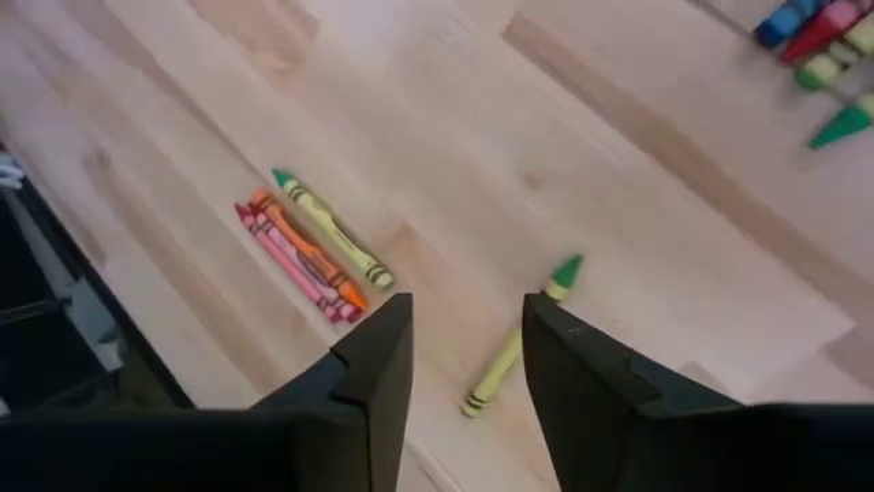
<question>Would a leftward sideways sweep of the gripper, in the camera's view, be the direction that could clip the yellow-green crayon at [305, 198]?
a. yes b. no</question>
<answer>a</answer>
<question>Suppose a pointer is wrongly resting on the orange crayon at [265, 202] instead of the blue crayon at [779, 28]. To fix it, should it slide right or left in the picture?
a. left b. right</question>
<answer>b</answer>
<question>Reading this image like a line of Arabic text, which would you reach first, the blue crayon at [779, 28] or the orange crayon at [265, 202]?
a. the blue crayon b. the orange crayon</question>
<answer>a</answer>
